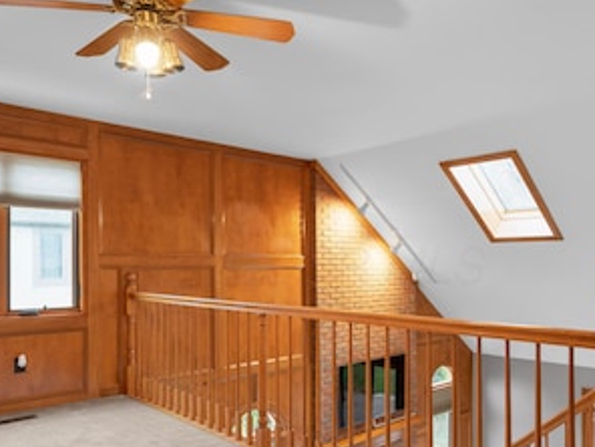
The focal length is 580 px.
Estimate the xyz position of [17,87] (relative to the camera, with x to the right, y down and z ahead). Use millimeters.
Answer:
(-1865, -898, 4225)

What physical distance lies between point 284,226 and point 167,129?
162 cm

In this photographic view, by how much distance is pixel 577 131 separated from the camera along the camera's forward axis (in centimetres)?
413

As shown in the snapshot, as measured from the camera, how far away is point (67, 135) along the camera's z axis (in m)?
4.85

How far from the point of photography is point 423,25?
2963 millimetres

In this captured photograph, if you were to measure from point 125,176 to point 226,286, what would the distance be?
54.7 inches

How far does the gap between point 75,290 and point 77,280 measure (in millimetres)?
83

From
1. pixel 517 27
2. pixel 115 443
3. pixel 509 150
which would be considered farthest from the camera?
pixel 509 150

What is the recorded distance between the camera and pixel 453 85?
12.5 feet

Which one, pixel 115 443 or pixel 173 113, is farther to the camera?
pixel 173 113

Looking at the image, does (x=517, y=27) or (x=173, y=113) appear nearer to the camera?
(x=517, y=27)

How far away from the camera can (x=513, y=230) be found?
18.5ft

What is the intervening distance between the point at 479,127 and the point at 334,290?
2723 millimetres

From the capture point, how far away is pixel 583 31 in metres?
2.88

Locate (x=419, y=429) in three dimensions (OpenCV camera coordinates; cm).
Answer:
(160, 270, 729)

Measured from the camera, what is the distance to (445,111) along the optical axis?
4.35m

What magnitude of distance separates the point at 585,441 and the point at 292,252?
13.2ft

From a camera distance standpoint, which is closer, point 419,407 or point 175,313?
point 175,313

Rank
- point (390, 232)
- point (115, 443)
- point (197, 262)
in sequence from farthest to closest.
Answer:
1. point (390, 232)
2. point (197, 262)
3. point (115, 443)

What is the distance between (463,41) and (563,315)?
12.7 ft

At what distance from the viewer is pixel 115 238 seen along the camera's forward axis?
4992 mm

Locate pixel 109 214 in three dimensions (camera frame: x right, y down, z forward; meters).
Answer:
(-1.52, -0.06, 4.99)

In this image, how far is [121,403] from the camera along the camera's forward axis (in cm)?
458
